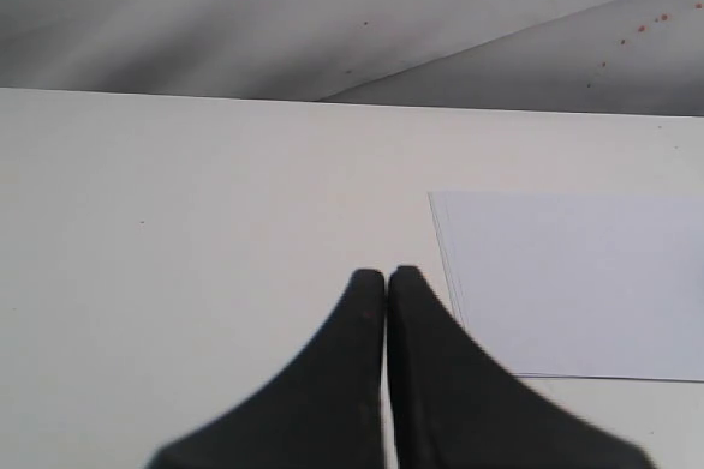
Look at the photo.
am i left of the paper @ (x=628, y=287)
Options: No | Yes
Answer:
Yes
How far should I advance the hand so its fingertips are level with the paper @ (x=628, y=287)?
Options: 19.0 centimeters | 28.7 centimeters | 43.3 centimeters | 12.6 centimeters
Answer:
28.7 centimeters
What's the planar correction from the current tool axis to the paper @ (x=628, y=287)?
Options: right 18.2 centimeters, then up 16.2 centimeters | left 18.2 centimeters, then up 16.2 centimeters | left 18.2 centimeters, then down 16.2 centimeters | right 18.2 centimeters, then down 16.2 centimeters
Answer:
right 18.2 centimeters, then down 16.2 centimeters
